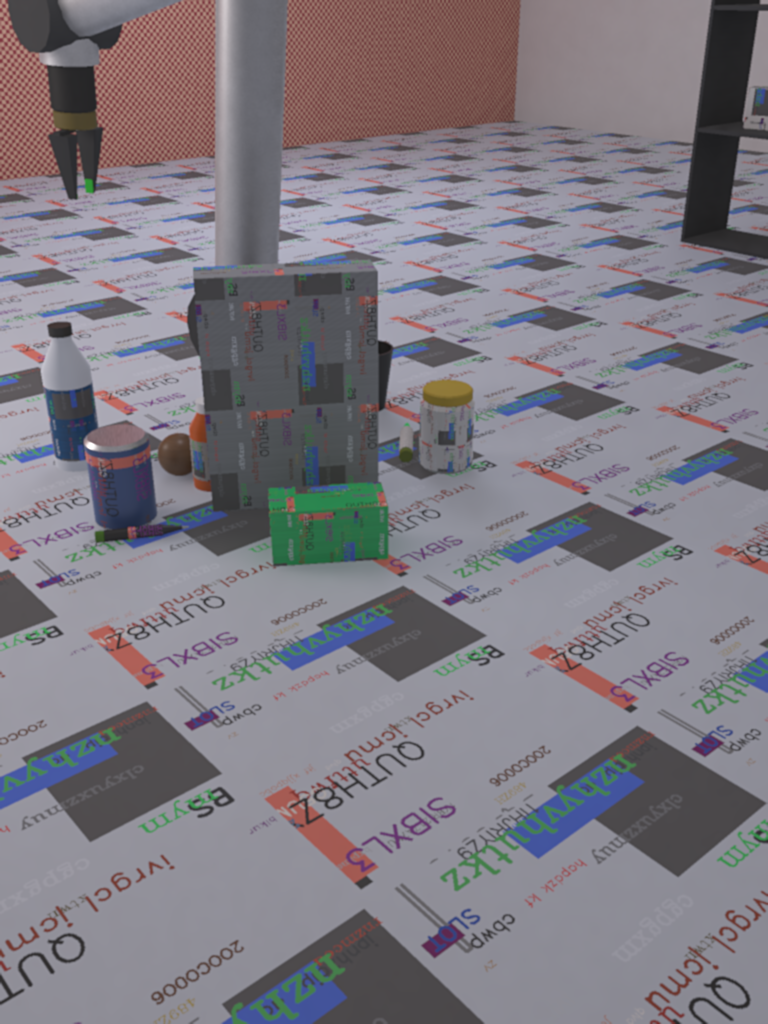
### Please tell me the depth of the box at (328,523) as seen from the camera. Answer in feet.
Approximately 3.8 feet.

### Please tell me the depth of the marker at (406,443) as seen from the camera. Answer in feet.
Approximately 4.7 feet.

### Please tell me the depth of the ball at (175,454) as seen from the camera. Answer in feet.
Approximately 4.4 feet.

